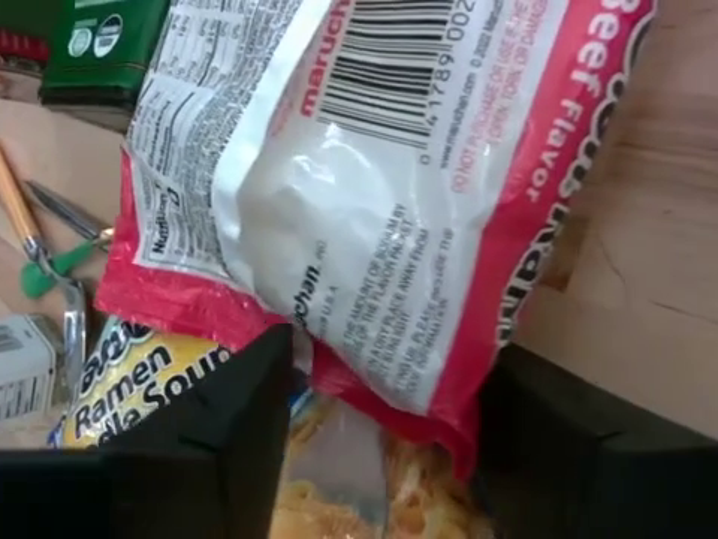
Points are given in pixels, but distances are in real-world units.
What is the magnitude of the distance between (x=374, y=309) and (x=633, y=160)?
0.063m

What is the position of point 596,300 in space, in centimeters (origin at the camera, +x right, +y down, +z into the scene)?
(5.0, 0.7, 10.6)

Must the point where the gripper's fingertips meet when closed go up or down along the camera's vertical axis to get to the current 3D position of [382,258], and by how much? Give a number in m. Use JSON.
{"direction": "up", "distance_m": 0.020}

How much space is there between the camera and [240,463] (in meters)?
0.064

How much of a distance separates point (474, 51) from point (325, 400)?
0.078 m

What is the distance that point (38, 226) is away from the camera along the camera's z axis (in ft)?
0.879

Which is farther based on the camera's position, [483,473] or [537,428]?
[483,473]

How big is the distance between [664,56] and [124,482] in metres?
0.112

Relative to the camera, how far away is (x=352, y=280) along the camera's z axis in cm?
7.9

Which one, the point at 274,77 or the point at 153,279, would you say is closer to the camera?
the point at 274,77

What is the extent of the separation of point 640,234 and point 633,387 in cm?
3.2

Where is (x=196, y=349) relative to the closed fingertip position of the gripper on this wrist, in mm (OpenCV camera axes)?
(-47, 3, 13)

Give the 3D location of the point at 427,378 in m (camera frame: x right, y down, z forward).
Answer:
(0.011, 0.017, 0.078)

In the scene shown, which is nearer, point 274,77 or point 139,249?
point 274,77

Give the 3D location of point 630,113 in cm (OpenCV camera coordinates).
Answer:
(5.4, -3.1, 9.9)

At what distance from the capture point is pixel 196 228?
107 mm

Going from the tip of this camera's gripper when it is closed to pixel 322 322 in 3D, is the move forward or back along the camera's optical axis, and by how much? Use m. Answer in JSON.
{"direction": "back", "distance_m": 0.027}

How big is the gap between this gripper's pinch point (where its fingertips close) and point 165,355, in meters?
0.058

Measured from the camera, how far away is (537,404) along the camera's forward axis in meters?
0.077

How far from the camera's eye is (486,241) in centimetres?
7.2

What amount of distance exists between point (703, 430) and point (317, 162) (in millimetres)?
90

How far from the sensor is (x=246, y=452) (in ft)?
0.218

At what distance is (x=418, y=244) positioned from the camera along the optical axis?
0.074m

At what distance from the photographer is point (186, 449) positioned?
56 mm

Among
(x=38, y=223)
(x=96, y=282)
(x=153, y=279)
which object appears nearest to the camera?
(x=153, y=279)

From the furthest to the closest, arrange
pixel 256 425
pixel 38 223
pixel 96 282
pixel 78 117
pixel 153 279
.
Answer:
1. pixel 38 223
2. pixel 96 282
3. pixel 78 117
4. pixel 153 279
5. pixel 256 425

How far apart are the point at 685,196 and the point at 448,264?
56 mm
